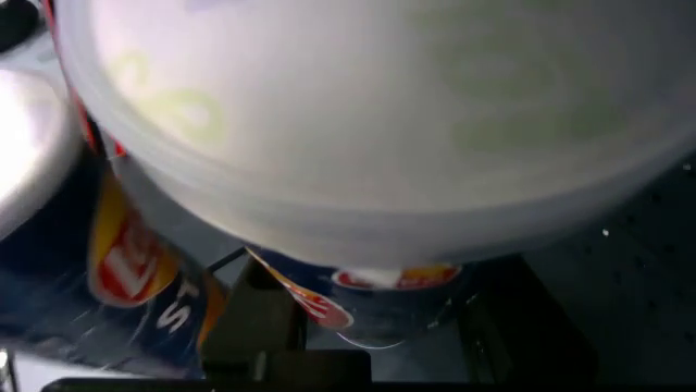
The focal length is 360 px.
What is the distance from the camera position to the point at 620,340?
9.64 inches

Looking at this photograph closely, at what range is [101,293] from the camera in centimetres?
11.1

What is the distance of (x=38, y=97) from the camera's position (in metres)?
0.087

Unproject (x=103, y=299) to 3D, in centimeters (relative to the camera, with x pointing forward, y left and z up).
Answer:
(11.3, 7.6, -3.2)

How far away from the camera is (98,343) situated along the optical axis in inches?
4.79

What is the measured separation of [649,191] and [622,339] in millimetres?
107

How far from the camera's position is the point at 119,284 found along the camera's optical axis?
0.379 ft

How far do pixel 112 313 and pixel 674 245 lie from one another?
290 millimetres

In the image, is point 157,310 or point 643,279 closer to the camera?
point 157,310

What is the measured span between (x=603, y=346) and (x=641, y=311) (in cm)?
3.8

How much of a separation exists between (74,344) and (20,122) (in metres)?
0.075

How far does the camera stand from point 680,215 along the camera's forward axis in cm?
20.3

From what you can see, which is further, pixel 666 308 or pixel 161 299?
pixel 666 308

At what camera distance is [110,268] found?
0.111 metres

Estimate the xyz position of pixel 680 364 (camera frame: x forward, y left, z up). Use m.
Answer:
(0.235, -0.218, -0.108)

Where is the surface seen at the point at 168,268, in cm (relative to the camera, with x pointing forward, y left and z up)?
(13.9, 6.9, -2.8)

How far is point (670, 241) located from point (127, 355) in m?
0.290

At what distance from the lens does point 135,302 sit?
124 millimetres

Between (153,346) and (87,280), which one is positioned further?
(153,346)

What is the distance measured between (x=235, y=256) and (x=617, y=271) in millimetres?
285

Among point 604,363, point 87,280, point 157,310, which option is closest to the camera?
point 87,280

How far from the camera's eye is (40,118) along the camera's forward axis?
83 mm

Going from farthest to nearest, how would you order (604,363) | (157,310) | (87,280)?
(604,363) > (157,310) > (87,280)
